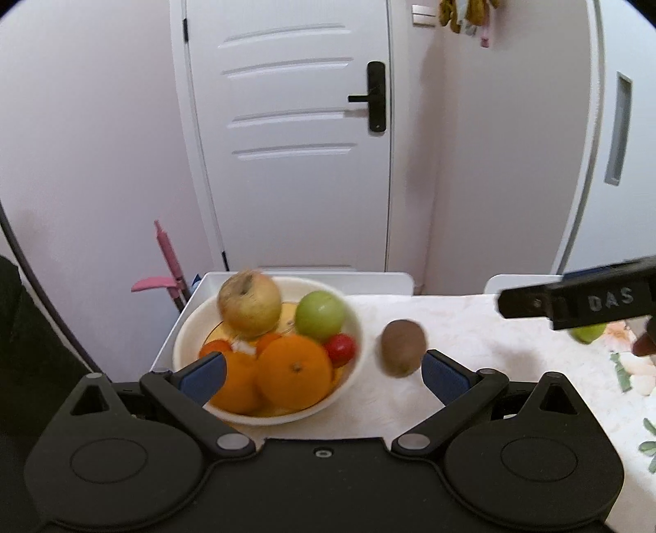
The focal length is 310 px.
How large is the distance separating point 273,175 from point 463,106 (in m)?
0.776

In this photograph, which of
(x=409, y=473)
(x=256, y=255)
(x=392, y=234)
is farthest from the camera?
(x=256, y=255)

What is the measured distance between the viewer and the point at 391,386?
29.0 centimetres

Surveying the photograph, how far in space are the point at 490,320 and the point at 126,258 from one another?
945 mm

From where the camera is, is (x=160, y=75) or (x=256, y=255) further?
(x=256, y=255)

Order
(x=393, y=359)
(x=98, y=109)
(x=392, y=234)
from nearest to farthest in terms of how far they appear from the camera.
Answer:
1. (x=393, y=359)
2. (x=98, y=109)
3. (x=392, y=234)

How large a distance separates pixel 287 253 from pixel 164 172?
2.183 feet

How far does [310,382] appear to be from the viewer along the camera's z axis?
227mm

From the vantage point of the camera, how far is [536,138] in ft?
1.414

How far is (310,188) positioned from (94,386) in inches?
47.83

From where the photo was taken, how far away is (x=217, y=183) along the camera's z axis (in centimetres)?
121.3

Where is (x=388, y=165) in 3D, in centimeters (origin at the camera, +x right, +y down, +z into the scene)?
(25.5, -47.0, 112.9)

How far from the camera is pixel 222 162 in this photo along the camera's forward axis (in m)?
1.157

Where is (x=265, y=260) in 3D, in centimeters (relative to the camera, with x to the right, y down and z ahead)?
(-28.1, -11.8, 144.0)

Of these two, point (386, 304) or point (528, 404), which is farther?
point (386, 304)

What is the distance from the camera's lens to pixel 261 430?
0.255 meters

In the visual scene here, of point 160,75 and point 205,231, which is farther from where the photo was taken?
point 205,231

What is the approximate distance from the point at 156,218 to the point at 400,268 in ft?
3.557

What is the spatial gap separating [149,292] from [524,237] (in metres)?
1.100

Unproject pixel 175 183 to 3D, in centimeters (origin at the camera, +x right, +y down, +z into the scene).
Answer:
(-58.8, -39.9, 106.3)

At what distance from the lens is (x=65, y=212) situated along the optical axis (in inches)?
20.93

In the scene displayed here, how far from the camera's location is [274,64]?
2.993 ft

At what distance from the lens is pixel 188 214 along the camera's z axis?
118.1 cm
